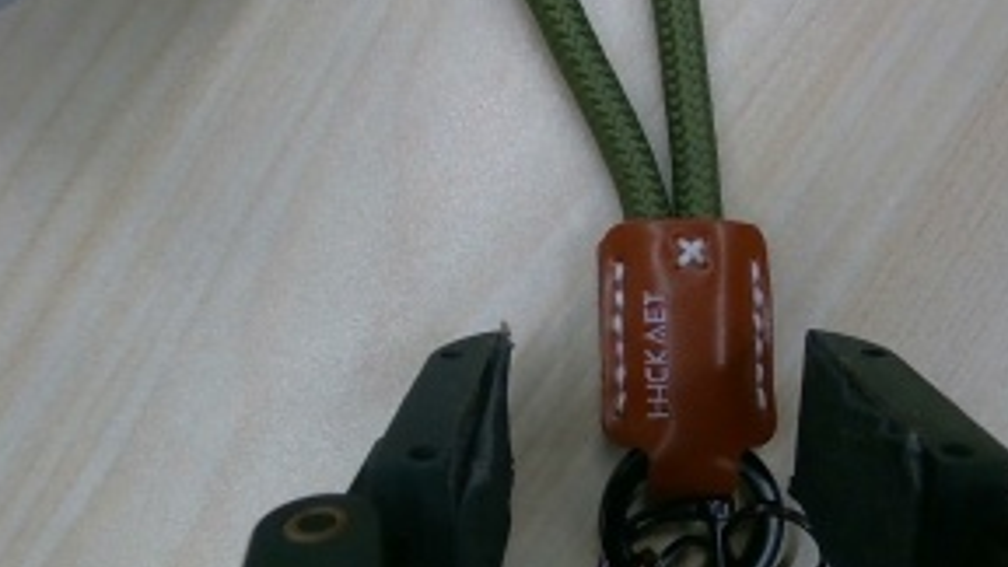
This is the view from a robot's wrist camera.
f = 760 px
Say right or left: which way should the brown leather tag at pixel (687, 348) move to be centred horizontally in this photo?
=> Left.
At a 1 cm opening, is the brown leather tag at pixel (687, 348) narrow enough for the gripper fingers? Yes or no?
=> No.
